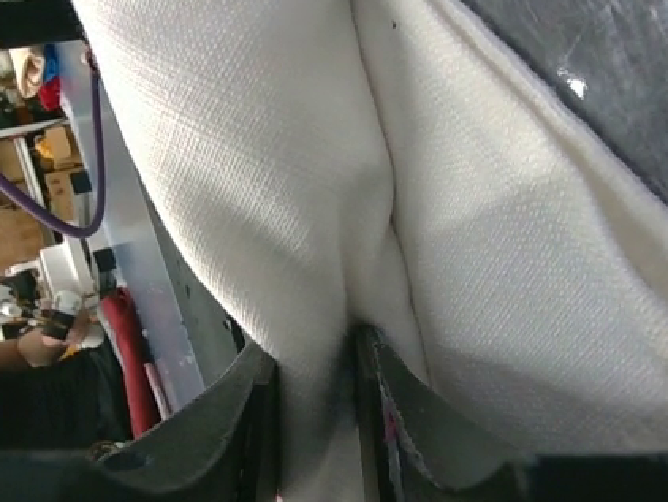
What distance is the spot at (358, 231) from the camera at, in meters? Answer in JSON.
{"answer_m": 0.127}
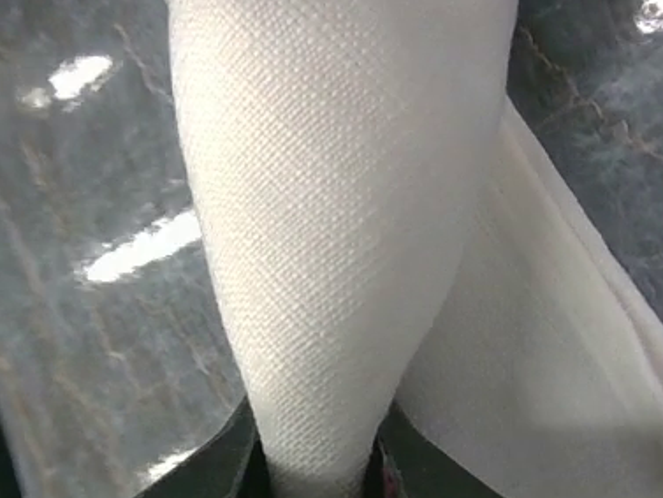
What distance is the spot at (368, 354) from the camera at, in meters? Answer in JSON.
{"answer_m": 0.097}
